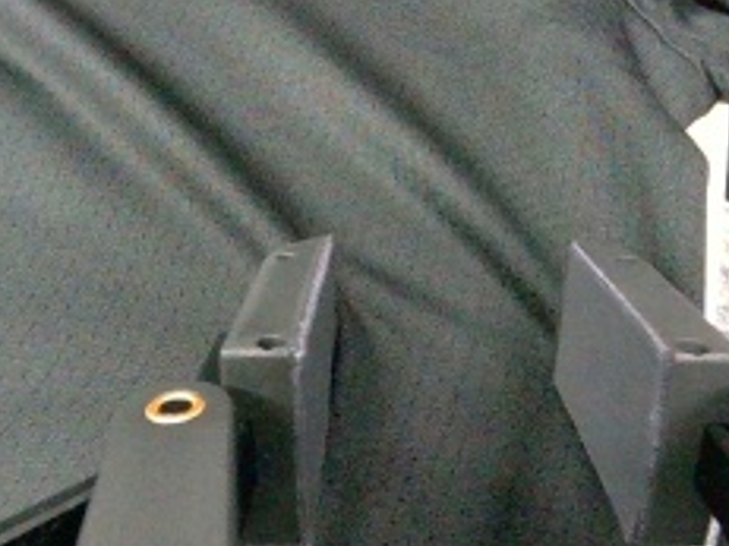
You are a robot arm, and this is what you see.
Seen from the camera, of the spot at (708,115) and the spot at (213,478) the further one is the spot at (708,115).
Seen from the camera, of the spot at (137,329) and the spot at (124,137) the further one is the spot at (124,137).
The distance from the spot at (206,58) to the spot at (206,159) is 1.3 inches.
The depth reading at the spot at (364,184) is 6.7 inches.
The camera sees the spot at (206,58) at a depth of 7.3 inches.
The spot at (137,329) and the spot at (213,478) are 3.6 inches apart.
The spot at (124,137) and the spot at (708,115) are 6.0 inches apart.
